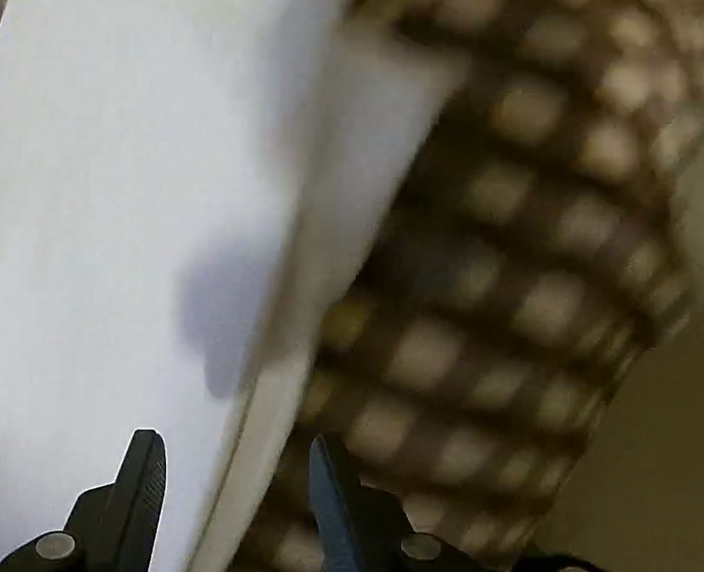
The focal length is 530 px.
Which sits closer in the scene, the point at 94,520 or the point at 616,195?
the point at 94,520

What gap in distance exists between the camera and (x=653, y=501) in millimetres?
422

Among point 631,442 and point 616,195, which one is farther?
point 631,442

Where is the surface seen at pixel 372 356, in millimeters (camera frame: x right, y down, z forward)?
(7, 24, 176)

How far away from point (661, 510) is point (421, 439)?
0.42 meters

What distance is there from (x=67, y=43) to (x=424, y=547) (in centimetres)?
22.9

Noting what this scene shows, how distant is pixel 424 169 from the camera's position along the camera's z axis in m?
0.17

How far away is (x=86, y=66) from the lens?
0.610 ft

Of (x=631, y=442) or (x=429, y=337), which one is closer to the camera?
(x=429, y=337)

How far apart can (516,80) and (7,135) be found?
0.22 meters

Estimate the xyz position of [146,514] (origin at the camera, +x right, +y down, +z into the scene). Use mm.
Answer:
(-38, 44, 88)

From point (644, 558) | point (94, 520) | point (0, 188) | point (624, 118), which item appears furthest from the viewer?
point (644, 558)

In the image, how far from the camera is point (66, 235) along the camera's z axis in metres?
0.19

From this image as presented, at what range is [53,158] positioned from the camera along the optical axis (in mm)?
192

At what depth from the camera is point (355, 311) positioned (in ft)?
0.58

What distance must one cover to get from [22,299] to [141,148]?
9.0 cm

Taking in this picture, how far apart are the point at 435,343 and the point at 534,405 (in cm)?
4.3

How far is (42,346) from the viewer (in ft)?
0.65

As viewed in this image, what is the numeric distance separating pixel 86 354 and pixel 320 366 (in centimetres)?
9.7

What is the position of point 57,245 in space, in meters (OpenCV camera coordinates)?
(-0.122, -0.018, 0.194)

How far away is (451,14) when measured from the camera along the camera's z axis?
16.3cm

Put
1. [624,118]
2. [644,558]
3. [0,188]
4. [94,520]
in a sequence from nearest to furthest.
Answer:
[94,520] < [624,118] < [0,188] < [644,558]

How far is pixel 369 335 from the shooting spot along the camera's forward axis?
17.6 centimetres
